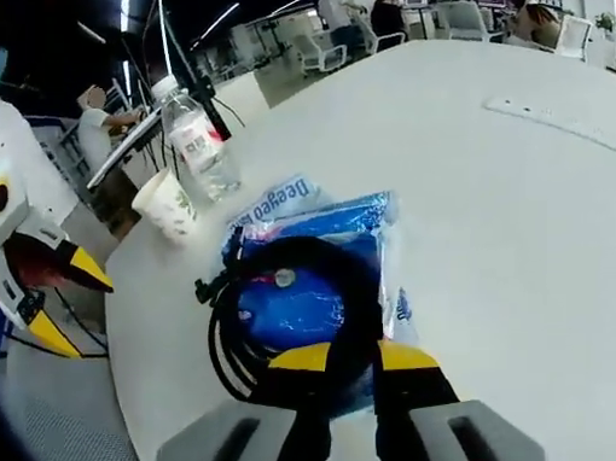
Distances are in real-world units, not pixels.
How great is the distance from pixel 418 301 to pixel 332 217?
7.6 cm

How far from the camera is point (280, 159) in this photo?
0.334 meters

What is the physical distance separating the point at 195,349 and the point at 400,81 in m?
0.509

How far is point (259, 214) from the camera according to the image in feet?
0.777

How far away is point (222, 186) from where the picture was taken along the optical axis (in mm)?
309

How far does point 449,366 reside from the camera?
0.106 metres

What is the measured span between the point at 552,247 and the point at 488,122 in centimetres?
18.6

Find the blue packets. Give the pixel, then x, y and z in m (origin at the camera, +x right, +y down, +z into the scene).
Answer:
[311,303], at (0.001, 0.043, 0.147)

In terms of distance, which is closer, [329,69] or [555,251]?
[555,251]

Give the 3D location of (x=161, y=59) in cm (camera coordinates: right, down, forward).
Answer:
(-30.8, -33.0, 35.8)

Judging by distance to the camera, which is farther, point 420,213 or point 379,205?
point 420,213

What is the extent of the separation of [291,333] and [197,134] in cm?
23.5

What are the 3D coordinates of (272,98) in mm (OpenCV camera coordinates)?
(-596, -1983, 3472)

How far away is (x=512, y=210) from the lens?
146 mm

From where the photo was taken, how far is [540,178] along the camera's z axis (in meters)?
0.149

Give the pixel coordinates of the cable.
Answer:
[228,333]

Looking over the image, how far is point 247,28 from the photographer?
382.2 cm

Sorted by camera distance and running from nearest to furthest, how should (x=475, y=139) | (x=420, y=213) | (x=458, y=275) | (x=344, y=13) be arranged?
(x=458, y=275)
(x=420, y=213)
(x=475, y=139)
(x=344, y=13)

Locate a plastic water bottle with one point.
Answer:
(196,134)

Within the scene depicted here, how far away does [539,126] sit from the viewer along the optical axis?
0.614 feet

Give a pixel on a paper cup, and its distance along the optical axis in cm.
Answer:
(169, 204), 25.4 cm

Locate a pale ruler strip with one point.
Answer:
(576,130)
